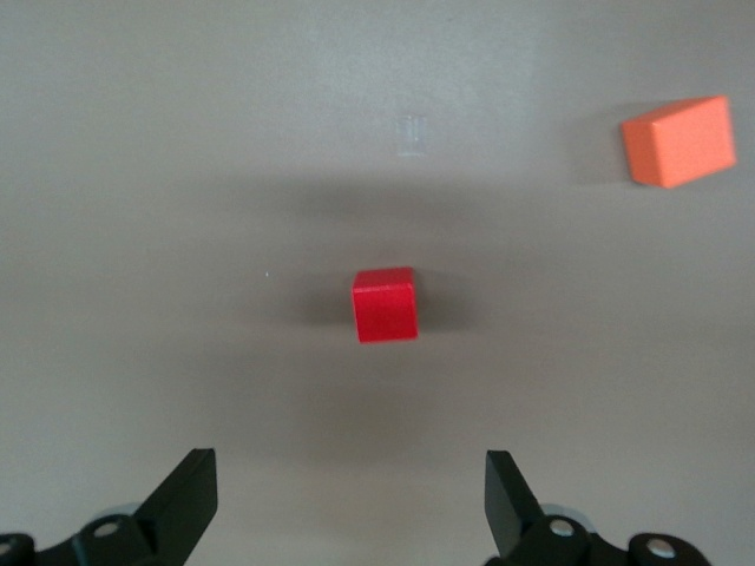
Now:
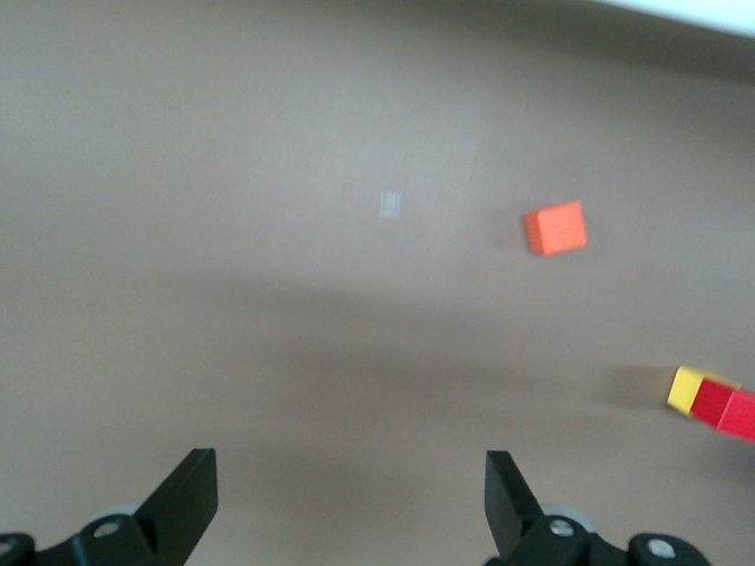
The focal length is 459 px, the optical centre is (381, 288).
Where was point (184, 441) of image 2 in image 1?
hidden
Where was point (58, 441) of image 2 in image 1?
[47, 482]
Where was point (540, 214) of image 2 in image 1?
[653, 120]
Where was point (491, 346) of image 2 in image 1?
[575, 321]
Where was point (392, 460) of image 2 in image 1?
[450, 472]
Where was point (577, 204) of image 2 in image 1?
[719, 100]
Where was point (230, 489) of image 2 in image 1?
[257, 517]
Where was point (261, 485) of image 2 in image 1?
[292, 510]
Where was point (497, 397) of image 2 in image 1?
[585, 387]
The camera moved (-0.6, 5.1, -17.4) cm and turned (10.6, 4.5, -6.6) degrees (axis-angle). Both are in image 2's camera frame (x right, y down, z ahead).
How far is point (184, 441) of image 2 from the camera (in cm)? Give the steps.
In image 1: hidden, so can't triangulate
Depth by eye ≈ 60.2 cm
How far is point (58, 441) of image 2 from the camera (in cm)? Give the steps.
In image 1: (47, 482)
Lens distortion: small
Without the rotation = (47, 482) rotated by (-10.6, -4.5, 6.6) degrees = (-79, 559)
Parallax in x = -79 - 58 = -137 px
Pixels from centre = -79 - 381 = -460 px
Depth = (focal length * move right - pixels from centre * move ahead) / parallax = (459 * (-0.6) - (-460) * (-17.4)) / (-137) = (-275.4 - 8004) / (-137) = -8279.4 / (-137) = 60.4 cm
